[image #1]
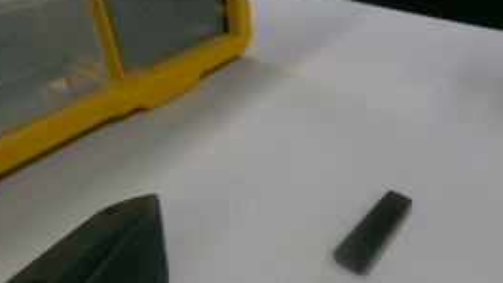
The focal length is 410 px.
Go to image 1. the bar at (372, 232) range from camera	0.219 m.
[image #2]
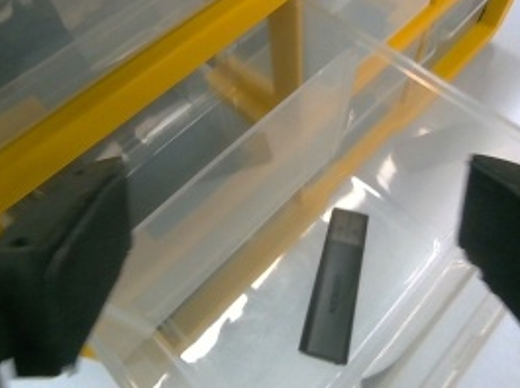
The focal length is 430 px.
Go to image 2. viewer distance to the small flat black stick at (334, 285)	0.163 m.
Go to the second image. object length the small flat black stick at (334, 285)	0.058 m.
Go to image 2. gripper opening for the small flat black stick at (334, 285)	0.017 m.
